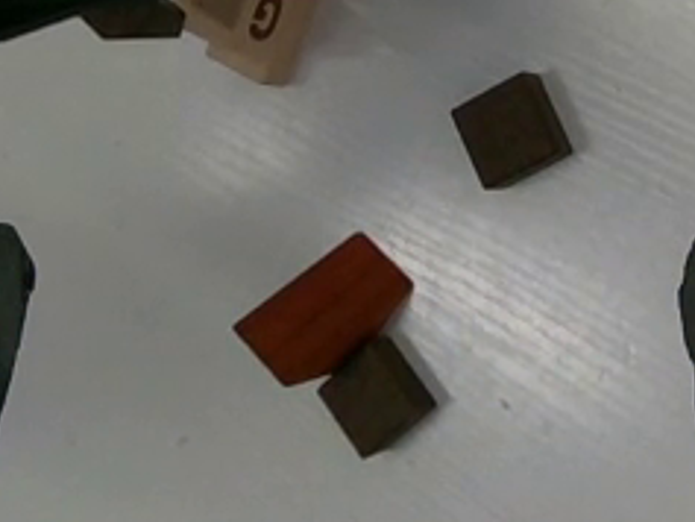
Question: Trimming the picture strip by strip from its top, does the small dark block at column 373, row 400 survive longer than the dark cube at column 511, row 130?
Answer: yes

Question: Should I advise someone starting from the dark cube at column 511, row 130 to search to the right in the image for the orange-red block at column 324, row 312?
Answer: no

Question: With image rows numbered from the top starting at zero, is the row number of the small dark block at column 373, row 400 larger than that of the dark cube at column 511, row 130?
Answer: yes

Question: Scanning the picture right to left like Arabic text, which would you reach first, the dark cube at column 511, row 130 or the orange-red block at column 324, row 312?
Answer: the dark cube

